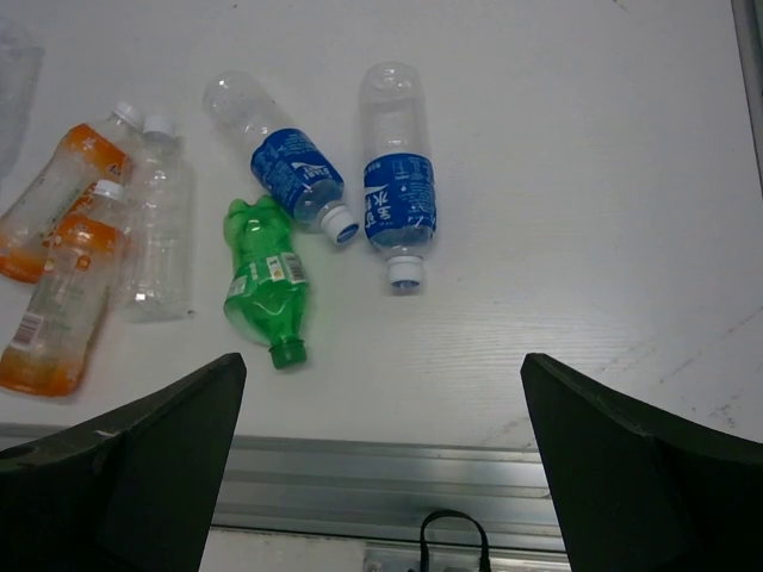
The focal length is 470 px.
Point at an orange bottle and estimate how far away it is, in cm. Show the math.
Location: (43, 362)
Opposite edges: (31, 392), (120, 186)
Apparent span = √((120 − 31)² + (392 − 186)²) = 224 px
Actual span ≈ 21.1 cm
Distance from the camera = focal length × actual span ÷ apparent span = 470 × 21.1 ÷ 224 = 44.3 cm
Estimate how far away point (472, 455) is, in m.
0.396
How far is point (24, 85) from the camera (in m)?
0.575
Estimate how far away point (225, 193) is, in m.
0.492
